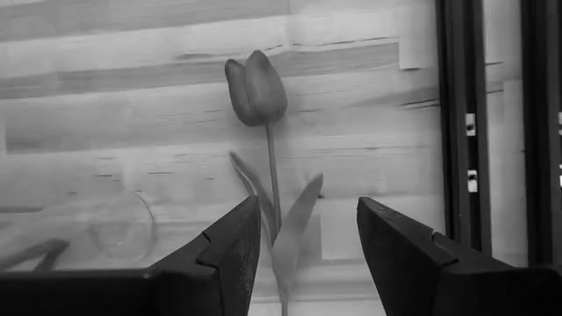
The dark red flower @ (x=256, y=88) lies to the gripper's left.
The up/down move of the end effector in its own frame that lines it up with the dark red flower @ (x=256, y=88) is 1.4 in up.
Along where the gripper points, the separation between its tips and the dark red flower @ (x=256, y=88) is 3.2 in.
